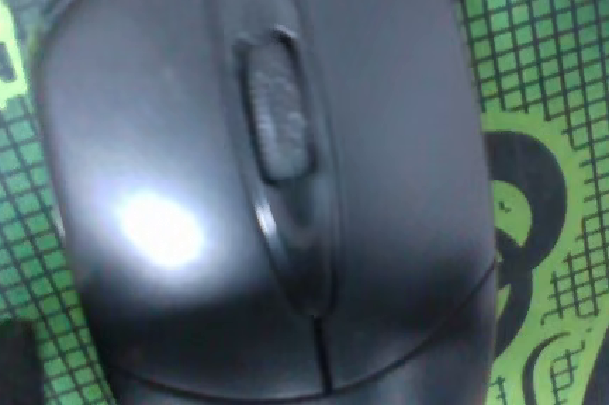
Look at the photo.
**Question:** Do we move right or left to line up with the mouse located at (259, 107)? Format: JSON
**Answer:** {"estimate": "left"}

